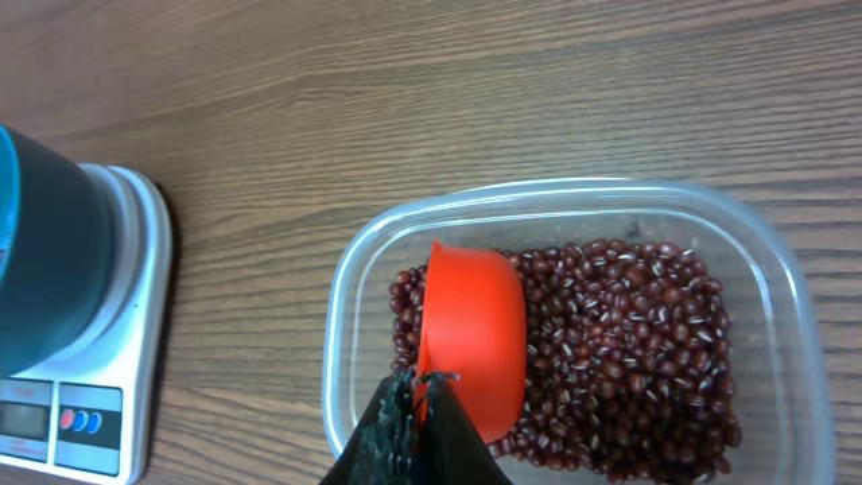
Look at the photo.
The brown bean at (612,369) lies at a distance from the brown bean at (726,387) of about 4 cm.
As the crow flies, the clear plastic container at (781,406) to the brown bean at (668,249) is 6 cm.
